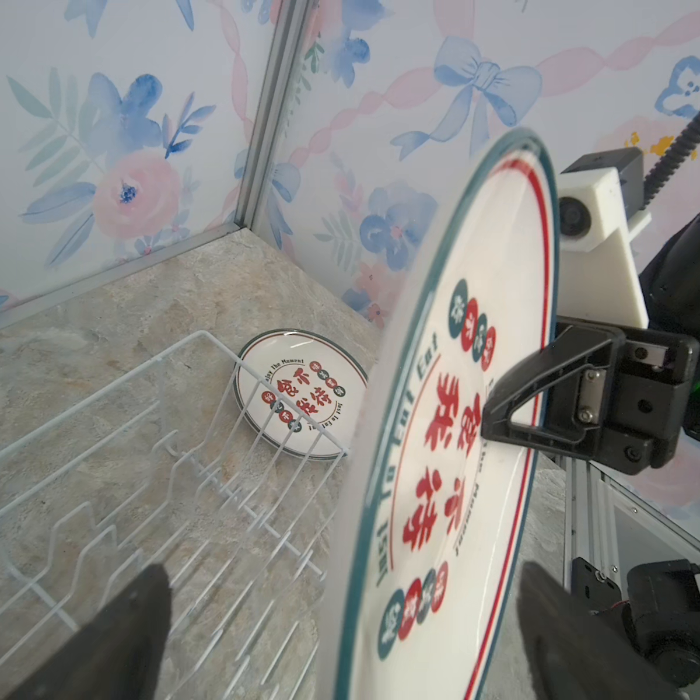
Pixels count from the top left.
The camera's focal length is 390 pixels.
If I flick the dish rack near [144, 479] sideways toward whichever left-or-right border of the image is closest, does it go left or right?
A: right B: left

B

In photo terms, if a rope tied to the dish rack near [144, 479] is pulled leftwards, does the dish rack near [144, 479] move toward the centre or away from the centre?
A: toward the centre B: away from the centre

B

